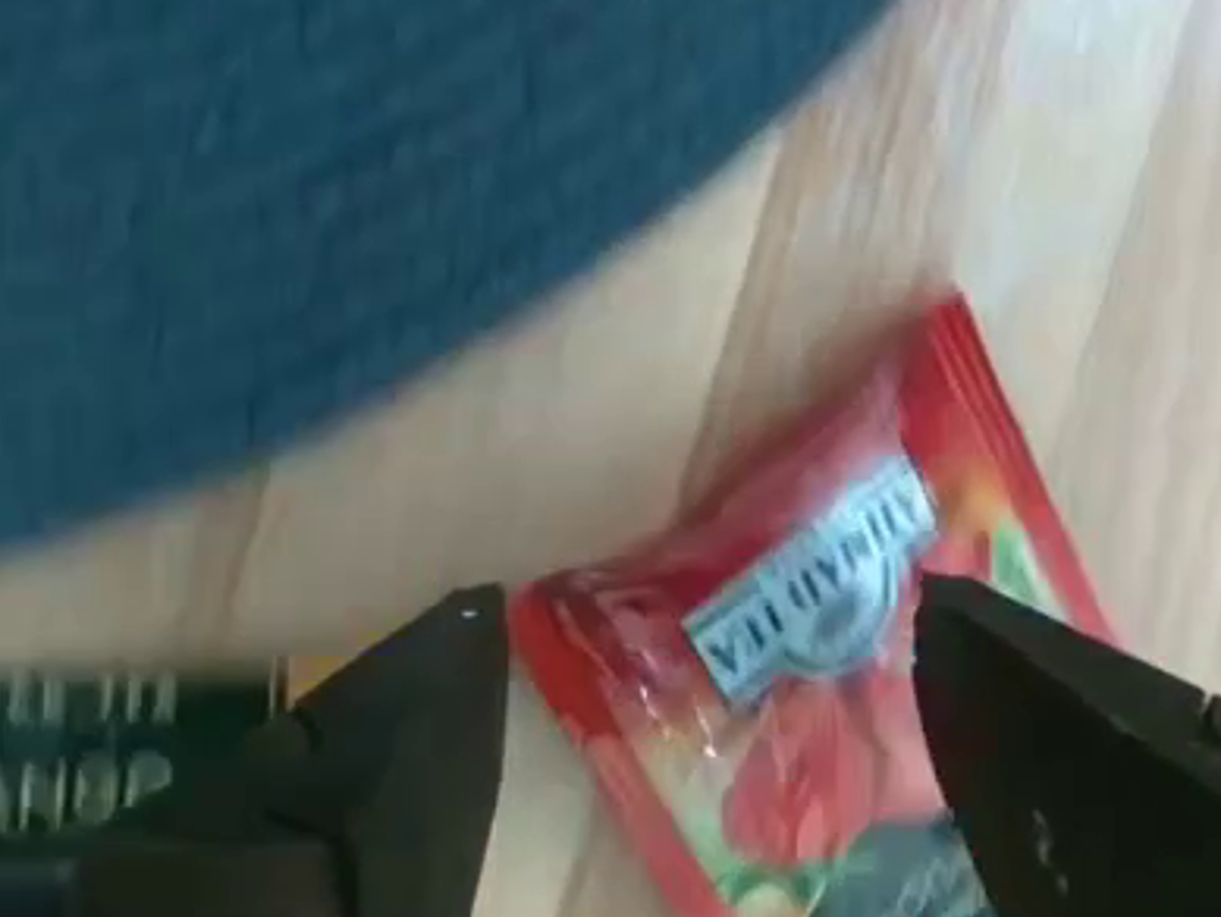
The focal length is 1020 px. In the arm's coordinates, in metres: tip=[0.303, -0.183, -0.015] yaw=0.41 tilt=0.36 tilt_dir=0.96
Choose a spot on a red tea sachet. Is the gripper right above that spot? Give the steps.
Red tea sachet: at (801, 635)
Going straight down, the gripper lands at: (698, 605)
Gap right in the image ~ 0.007 m
Gap up in the image ~ 0.000 m
Image right, in the arm's axes = (cos(yaw), sin(yaw)) = (cos(0.41), sin(0.41)) = (0.917, 0.399)
Image up, in the arm's axes = (-sin(yaw), cos(yaw)) = (-0.399, 0.917)
Move = gap right * image right + gap up * image up = 0.007 * (0.917, 0.399) + 0.000 * (-0.399, 0.917) = (0.006, 0.003) m
New position = tip + move = (0.303, -0.183) + (0.006, 0.003) = (0.309, -0.180) m
Length of the move = sqrt(0.006**2 + 0.003**2) = 0.007 m
Lined up (within 0.02 m)? 0.007 < 0.02, so yes
